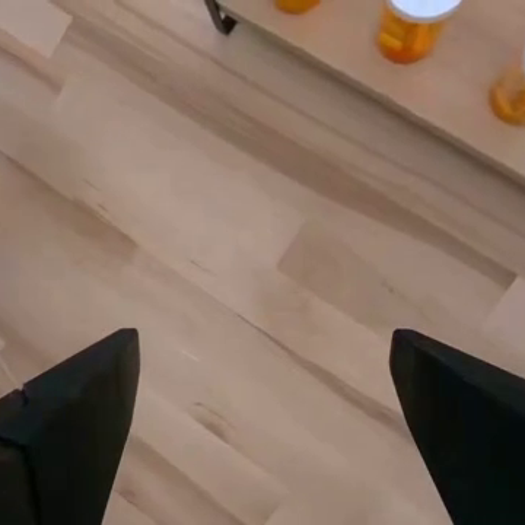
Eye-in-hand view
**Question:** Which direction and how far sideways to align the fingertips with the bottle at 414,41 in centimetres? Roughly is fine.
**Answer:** Roughly 11 centimetres right.

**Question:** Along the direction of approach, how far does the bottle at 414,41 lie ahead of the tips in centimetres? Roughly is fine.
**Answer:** 23 centimetres more.

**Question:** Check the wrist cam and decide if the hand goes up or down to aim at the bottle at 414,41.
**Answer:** Go up to aim at the bottle at 414,41.

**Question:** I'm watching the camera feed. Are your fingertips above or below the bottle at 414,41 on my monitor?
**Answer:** In the picture, the fingertips are below the bottle at 414,41.

